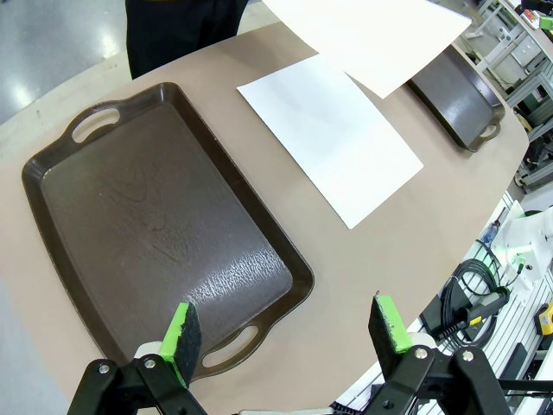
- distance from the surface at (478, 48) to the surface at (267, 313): 3.56 m
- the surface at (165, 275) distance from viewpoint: 0.38 m
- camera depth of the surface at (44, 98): 1.34 m
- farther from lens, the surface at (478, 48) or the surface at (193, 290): the surface at (478, 48)
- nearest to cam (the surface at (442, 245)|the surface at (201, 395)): the surface at (201, 395)
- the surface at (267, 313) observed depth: 0.39 m
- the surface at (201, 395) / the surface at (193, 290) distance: 0.14 m
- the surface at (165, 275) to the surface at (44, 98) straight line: 1.66 m
